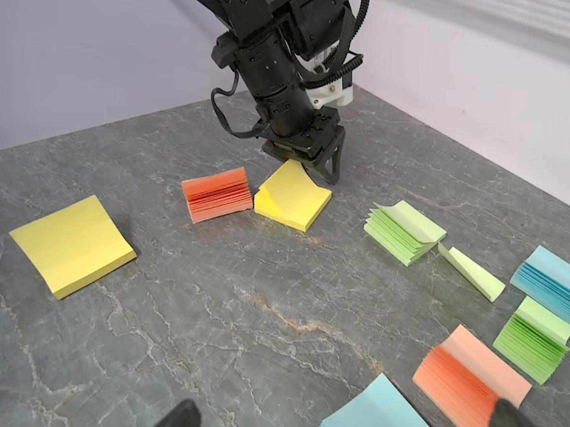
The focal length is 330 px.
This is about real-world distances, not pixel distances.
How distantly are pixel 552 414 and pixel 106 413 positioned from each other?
0.38 meters

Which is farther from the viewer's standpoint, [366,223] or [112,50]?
[112,50]

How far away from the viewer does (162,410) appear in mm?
281

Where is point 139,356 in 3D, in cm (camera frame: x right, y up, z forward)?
(-12.7, -12.1, 31.7)

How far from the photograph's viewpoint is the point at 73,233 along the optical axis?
38.7 cm

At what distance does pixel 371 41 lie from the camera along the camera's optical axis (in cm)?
71.7

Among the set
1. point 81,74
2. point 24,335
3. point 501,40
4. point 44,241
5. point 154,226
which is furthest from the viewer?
point 81,74

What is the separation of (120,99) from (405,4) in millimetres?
558

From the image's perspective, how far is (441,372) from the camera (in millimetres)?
245

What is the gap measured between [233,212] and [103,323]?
7.14 inches

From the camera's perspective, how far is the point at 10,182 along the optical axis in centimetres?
51.5

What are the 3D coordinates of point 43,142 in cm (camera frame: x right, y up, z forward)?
(-36.4, 9.9, 58.9)

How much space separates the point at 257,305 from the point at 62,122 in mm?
510

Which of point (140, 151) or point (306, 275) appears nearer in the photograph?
point (306, 275)

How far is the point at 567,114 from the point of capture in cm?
43.3

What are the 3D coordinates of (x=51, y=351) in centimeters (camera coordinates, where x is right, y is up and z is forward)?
(-20.3, -11.7, 32.7)

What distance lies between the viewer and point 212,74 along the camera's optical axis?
2.441ft

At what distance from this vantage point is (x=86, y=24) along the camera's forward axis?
1.993ft

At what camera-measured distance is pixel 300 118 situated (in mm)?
364

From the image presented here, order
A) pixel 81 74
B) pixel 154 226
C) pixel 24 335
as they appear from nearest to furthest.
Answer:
pixel 24 335 → pixel 154 226 → pixel 81 74

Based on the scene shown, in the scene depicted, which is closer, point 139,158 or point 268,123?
point 268,123

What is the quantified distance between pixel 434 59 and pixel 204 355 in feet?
1.97

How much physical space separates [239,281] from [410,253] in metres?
0.20
